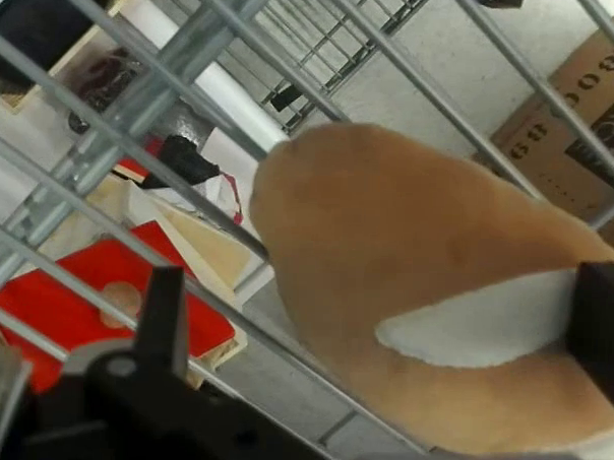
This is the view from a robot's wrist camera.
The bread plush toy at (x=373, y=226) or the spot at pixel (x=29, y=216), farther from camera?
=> the spot at pixel (x=29, y=216)
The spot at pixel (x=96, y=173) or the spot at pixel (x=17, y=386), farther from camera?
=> the spot at pixel (x=96, y=173)
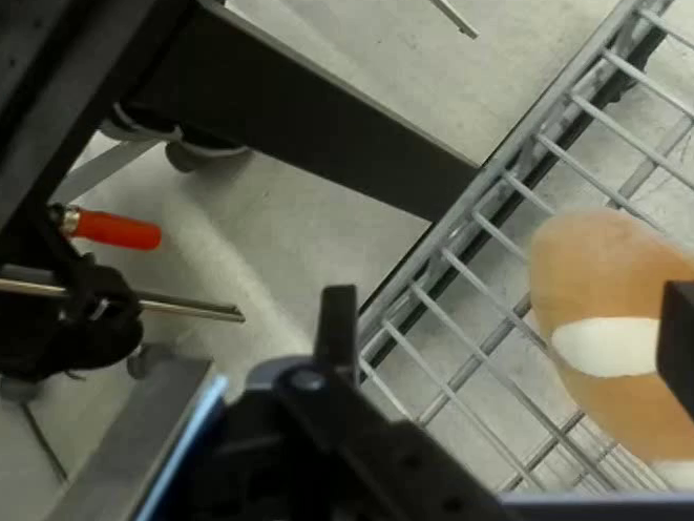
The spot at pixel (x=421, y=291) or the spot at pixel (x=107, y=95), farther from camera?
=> the spot at pixel (x=107, y=95)
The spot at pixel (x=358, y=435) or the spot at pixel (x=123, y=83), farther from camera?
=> the spot at pixel (x=123, y=83)
